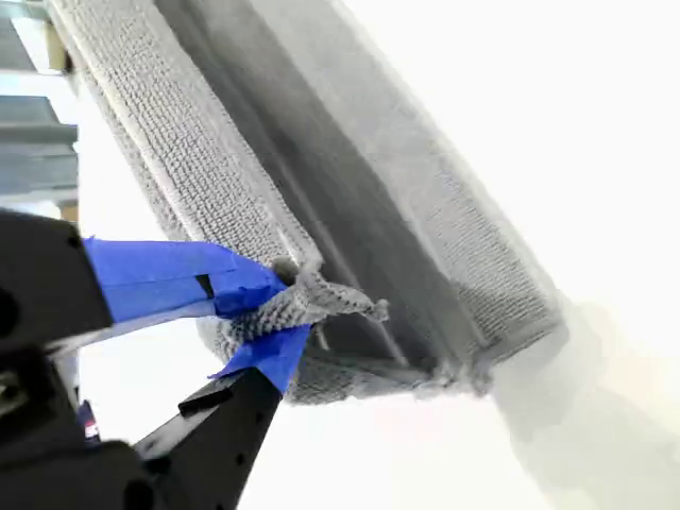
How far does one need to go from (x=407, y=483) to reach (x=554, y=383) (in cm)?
9.0

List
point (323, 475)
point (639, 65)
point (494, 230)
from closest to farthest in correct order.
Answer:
point (639, 65) < point (494, 230) < point (323, 475)

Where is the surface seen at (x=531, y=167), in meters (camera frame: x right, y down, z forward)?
(0.059, -0.027, 0.151)

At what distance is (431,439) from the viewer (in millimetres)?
197

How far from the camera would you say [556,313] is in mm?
152

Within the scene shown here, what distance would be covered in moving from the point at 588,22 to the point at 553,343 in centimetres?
9.5

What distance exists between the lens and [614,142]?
13.2 cm

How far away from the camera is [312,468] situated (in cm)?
26.4

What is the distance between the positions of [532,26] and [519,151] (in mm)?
36

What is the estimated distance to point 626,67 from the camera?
127mm

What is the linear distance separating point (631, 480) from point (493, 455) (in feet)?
0.150

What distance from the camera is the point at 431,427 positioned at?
0.642 ft

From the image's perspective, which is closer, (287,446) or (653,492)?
(653,492)

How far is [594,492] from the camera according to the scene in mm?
154

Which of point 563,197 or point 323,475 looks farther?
point 323,475

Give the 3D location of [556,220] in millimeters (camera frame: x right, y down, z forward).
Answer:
(65, -10, 149)

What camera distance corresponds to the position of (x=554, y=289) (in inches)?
6.01

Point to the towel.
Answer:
(320, 181)
